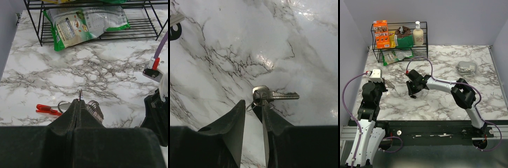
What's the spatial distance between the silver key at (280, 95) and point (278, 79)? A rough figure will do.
2 centimeters
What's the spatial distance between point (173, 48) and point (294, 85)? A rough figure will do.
17 centimeters
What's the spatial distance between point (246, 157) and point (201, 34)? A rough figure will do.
18 centimeters
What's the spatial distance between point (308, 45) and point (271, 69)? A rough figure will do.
4 centimeters
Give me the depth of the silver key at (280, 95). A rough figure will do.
15 centimeters
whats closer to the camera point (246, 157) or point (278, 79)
Point (278, 79)
